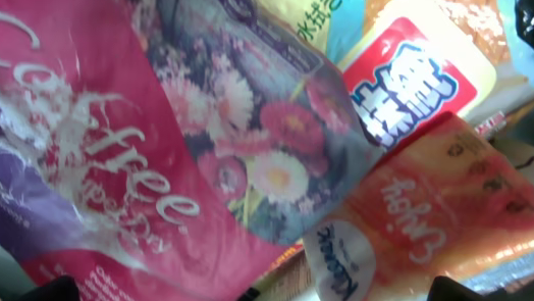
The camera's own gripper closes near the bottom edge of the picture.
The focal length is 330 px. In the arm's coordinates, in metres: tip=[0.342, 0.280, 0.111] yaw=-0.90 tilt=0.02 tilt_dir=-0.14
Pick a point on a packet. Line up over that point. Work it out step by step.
Packet: at (443, 215)
Where the gripper would land: (243, 289)
Gap right in the picture ≈ 0.063 m
Gap up in the picture ≈ 0.016 m
Picture right, in the arm's axes = (cos(yaw), sin(yaw)) = (cos(-0.90), sin(-0.90)) = (0.622, -0.783)
Picture up, in the arm's axes = (-sin(yaw), cos(yaw)) = (0.783, 0.622)
Move = gap right * picture right + gap up * picture up = 0.063 * (0.622, -0.783) + 0.016 * (0.783, 0.622) = (0.052, -0.039) m
New position = tip + move = (0.342, 0.280) + (0.052, -0.039) = (0.394, 0.241) m
Distance to move = sqrt(0.052^2 + (-0.039)^2) = 0.065 m
Lined up to begin with (within 0.02 m)? 0.065 >= 0.02, so no
